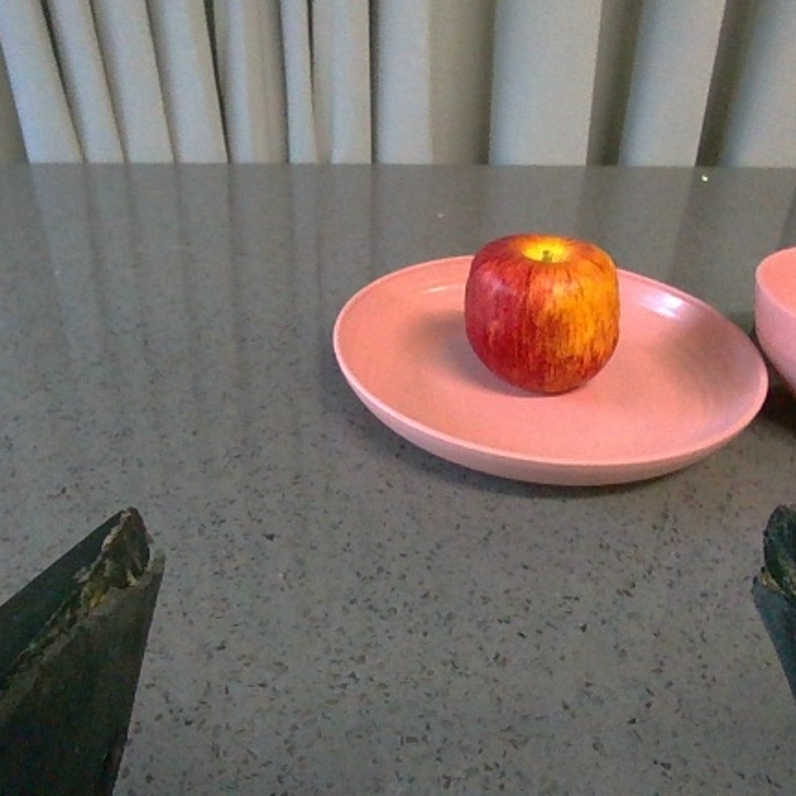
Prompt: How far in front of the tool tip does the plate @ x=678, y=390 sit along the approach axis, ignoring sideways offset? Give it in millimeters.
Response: 213 millimeters.

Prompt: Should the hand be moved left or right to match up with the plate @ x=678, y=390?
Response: Right.

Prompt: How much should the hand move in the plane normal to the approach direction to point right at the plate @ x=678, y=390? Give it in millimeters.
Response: Right 132 millimeters, then down 113 millimeters.

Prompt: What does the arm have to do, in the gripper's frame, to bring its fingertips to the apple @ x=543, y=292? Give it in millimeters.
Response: Right 60 millimeters, then down 57 millimeters, then forward 200 millimeters.

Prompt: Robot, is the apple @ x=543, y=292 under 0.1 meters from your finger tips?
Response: No.

